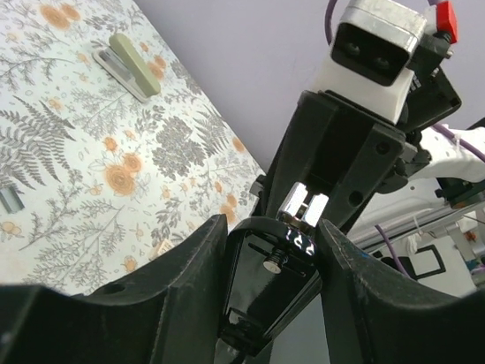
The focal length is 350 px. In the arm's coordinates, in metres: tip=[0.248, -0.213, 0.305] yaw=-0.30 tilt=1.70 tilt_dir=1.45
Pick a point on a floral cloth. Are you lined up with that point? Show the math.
Floral cloth: pixel (115, 175)
Spot straight below the gripper: (272, 224)
Error right in the picture: about 0.001 m
Error up in the picture: about 0.262 m
Picture right, in the arm's axes = (cos(yaw), sin(yaw)) = (cos(-0.30), sin(-0.30)) = (0.955, -0.296)
Picture up, in the arm's axes = (-sin(yaw), cos(yaw)) = (0.296, 0.955)
Move = error right * picture right + error up * picture up = 0.001 * (0.955, -0.296) + 0.262 * (0.296, 0.955) = (0.079, 0.250) m
Goal = tip + move = (0.248, -0.213) + (0.079, 0.250) = (0.327, 0.037) m
Distance to move = sqrt(0.079^2 + 0.250^2) = 0.262 m
Lined up (within 0.02 m)? 0.262 >= 0.02, so no
